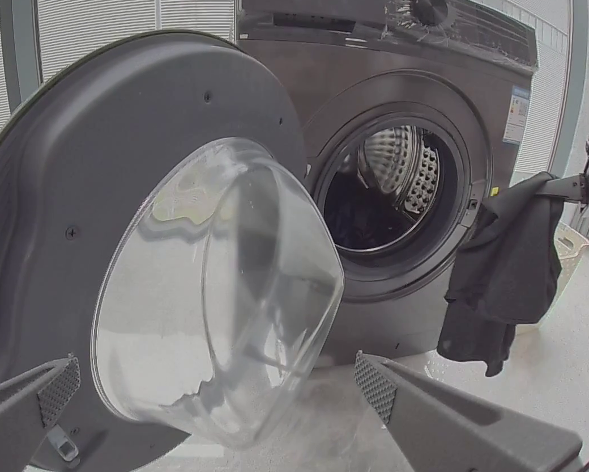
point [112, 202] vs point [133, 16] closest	point [112, 202]
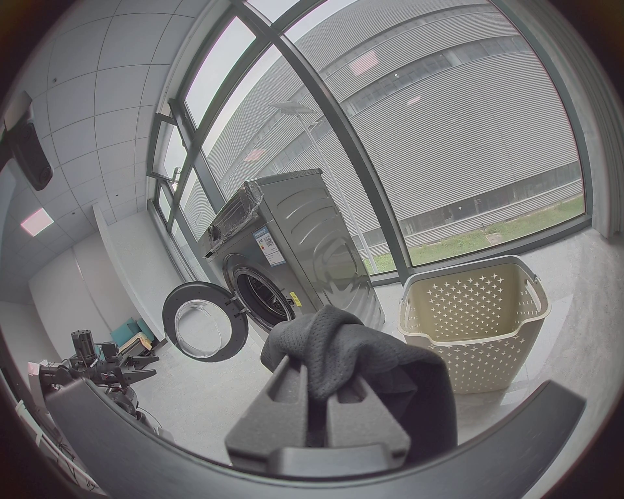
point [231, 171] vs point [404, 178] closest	point [404, 178]
